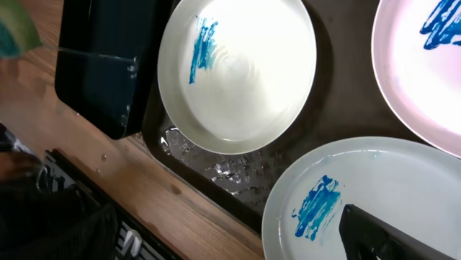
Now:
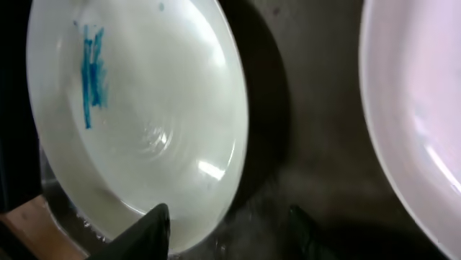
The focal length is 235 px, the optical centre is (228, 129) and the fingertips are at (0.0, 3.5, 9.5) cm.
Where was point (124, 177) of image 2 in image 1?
[214, 114]
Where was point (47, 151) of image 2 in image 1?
[162, 96]
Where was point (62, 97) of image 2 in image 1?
[175, 63]
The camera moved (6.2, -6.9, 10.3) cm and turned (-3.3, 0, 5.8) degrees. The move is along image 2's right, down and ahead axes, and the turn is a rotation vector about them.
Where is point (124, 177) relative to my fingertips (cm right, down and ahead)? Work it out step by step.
Same point in image 1: (214, 114)
Lens distortion: small
With the camera's turn undone = (214, 114) rotated by (3.3, 0, -5.8) degrees = (212, 102)
Shift in x = 212 - 124 = 88 px
Pixels from centre = 212 - 228 = -16 px
Depth = (focal length * move right - pixels from centre * move ahead) / shift = (235 * 6.2 - (-16) * 10.3) / 88 = (1457 - (-164.8)) / 88 = 1621.8 / 88 = 18.4 cm
Right of the camera = (x - centre x) * depth / focal length = (124 - 228) * 18.4 / 235 = -8.1 cm
Down from the camera = (y - centre y) * depth / focal length = (177 - 129) * 18.4 / 235 = 3.8 cm
Offset = (right, down, depth) - fingertips = (-8.1, 3.8, 18.4) - (0.0, 3.5, 9.5) = (-8.1, 0.3, 8.9) cm
Between the fingers? no
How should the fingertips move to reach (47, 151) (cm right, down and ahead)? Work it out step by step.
Same point in image 1: (162, 96)
Lens distortion: small
With the camera's turn undone = (162, 96) rotated by (3.3, 0, -5.8) degrees = (158, 89)
Shift in x = 158 - 47 = 111 px
Pixels from centre = 158 - 228 = -70 px
Depth = (focal length * move right - pixels from centre * move ahead) / shift = (235 * 6.2 - (-70) * 10.3) / 111 = (1457 - (-721)) / 111 = 2178 / 111 = 19.6 cm
Right of the camera ~ -15.3 cm
Down from the camera ~ 1.9 cm
Offset = (right, down, depth) - fingertips = (-15.3, 1.9, 19.6) - (0.0, 3.5, 9.5) = (-15.3, -1.6, 10.1) cm
Between the fingers? no
